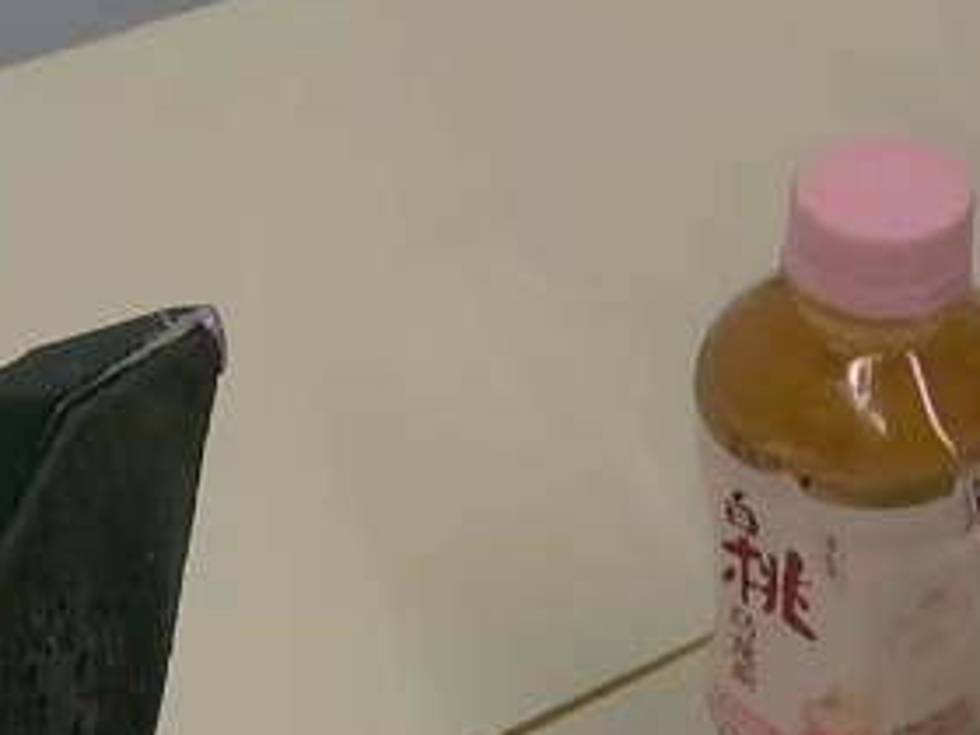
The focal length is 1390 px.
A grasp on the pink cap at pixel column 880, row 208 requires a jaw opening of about 2.8 cm.
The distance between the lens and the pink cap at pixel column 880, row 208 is 21.9 cm.
